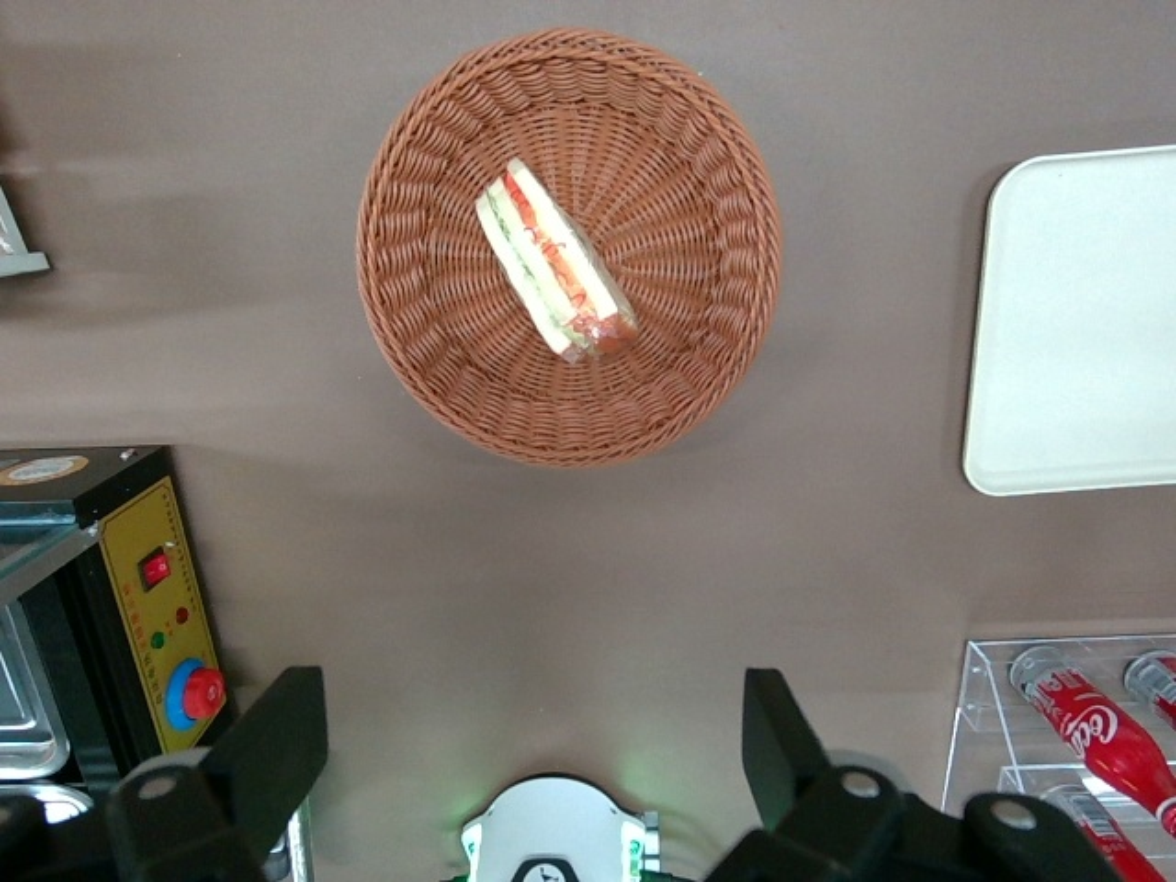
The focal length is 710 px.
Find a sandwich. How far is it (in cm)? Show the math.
Pixel: (552, 267)
Edges: (514, 286), (583, 241)
Size in pixels = √((583 - 514)² + (286 - 241)²) = 82 px
Physical size ≈ 5.2 cm
Distance = focal length · physical size / size in pixels = 710 · 5.2 / 82 = 45.0 cm
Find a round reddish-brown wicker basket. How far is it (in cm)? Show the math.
Pixel: (423, 350)
Edges: (357, 248), (780, 248)
Size in pixels = 780 - 357 = 423 px
Physical size ≈ 29.0 cm
Distance = focal length · physical size / size in pixels = 710 · 29.0 / 423 = 48.7 cm
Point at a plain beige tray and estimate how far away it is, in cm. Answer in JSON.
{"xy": [1085, 311], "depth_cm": 55.1}
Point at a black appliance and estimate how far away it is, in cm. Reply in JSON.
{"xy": [111, 607], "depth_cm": 52.0}
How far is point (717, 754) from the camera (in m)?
0.704
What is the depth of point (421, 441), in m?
0.595
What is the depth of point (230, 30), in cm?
49.3
